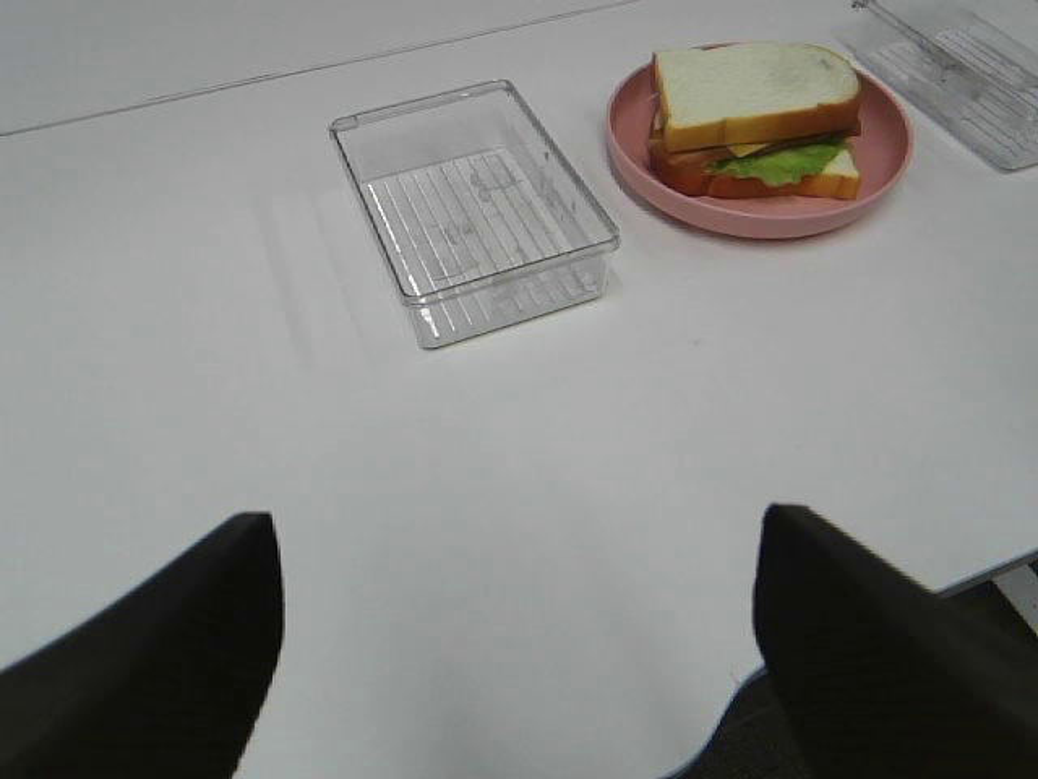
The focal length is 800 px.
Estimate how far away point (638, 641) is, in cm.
35.8
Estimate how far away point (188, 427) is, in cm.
44.2
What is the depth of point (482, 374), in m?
0.463
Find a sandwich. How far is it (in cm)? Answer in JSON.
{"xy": [754, 120], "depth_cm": 52.2}
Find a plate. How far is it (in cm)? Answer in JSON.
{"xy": [881, 146], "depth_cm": 56.2}
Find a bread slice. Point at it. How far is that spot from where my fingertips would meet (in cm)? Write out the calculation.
Where the fingertips would meet: pixel (515, 564), depth: about 12.1 cm
Bread slice: pixel (740, 93), depth: about 53.5 cm
Ahead = object depth - fingertip depth = 53.5 - 12.1 = 41.4 cm
Right of the fingertips: about 14.9 cm
Down from the fingertips: about -20.5 cm
Straight-line distance = sqrt(ahead^2 + right^2 + down^2) = sqrt(41.4^2 + 14.9^2 + (-20.5)^2) = 48.5 cm
